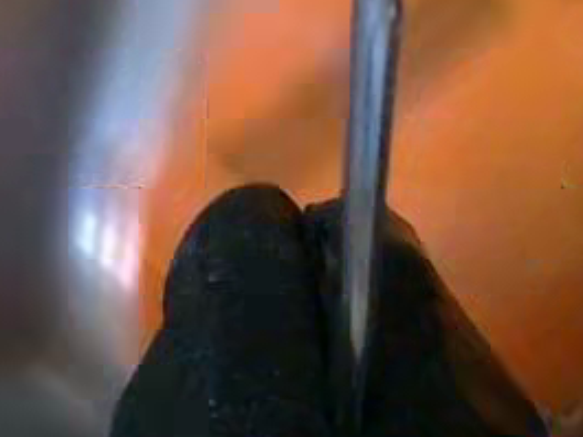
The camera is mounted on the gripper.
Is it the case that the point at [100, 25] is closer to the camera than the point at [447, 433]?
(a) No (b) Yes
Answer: (a)
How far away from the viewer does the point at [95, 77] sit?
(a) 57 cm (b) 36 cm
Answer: (b)
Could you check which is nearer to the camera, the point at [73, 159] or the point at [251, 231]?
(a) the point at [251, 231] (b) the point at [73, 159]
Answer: (a)
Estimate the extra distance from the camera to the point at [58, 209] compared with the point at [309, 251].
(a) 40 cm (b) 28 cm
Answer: (b)
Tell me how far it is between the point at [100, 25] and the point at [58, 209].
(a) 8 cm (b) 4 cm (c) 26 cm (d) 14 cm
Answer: (a)
